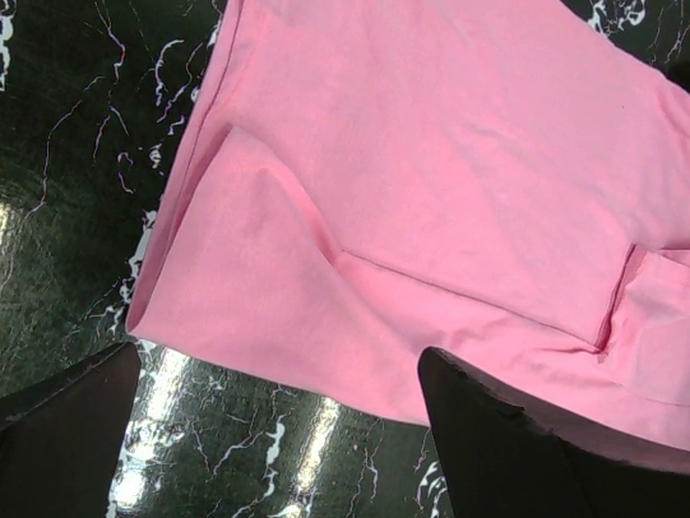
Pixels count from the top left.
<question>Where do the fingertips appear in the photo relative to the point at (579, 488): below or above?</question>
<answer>Above</answer>
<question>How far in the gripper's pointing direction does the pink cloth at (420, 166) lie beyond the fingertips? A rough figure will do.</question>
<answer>8 inches</answer>
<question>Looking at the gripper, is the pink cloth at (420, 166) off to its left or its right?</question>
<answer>Right</answer>
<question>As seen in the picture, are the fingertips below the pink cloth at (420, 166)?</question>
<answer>Yes</answer>
